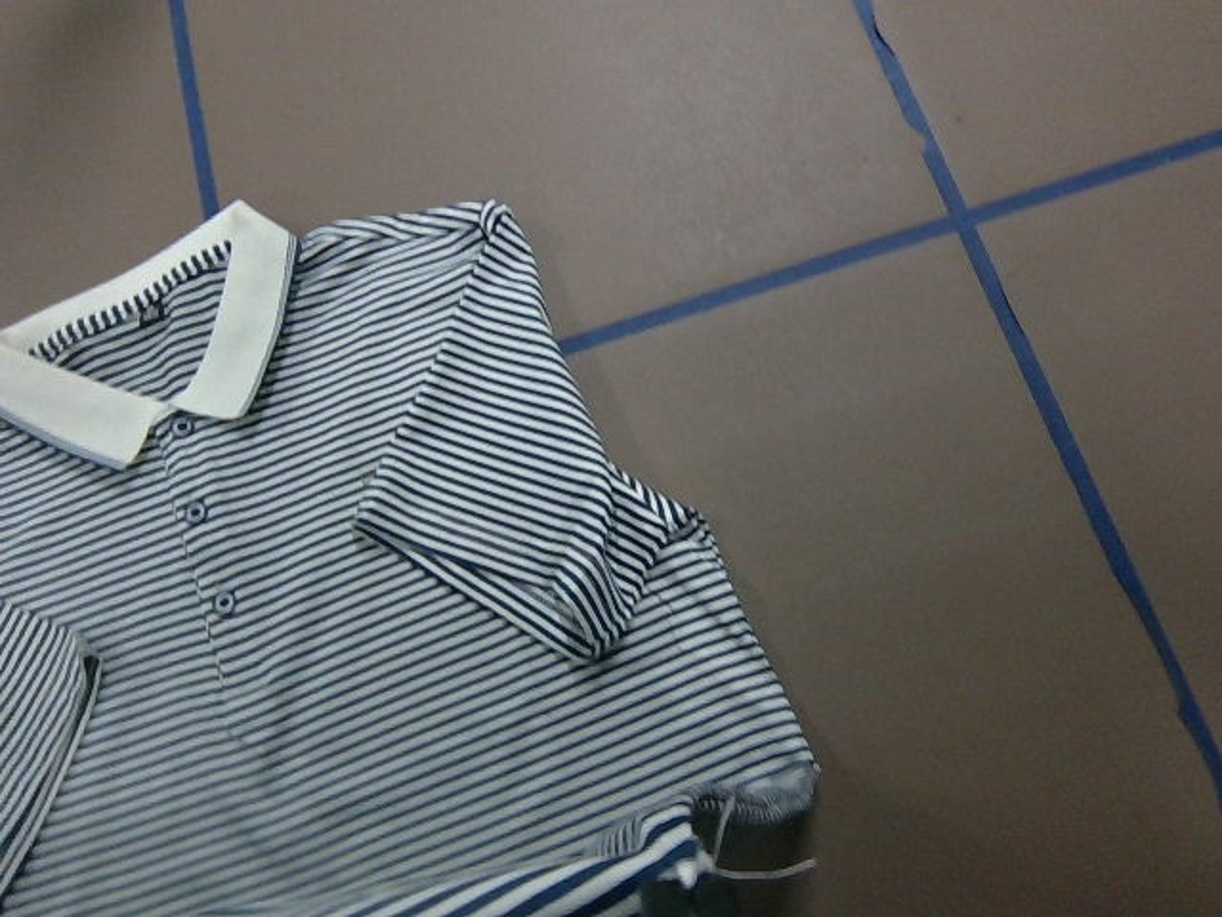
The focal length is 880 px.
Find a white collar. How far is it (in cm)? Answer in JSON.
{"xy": [100, 421], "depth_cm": 48.2}
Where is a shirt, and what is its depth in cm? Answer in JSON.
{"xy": [358, 644], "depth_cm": 43.7}
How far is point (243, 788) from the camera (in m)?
0.425
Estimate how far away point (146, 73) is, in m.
0.553
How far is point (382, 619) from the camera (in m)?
0.439
